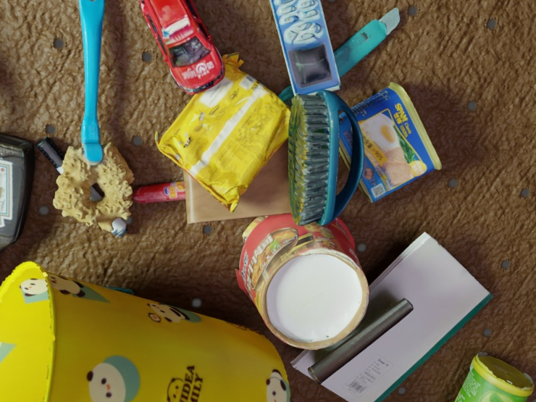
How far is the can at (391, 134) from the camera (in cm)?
69.7
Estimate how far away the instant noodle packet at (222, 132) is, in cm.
66.5
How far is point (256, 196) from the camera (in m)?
0.684
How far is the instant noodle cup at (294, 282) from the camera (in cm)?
69.8
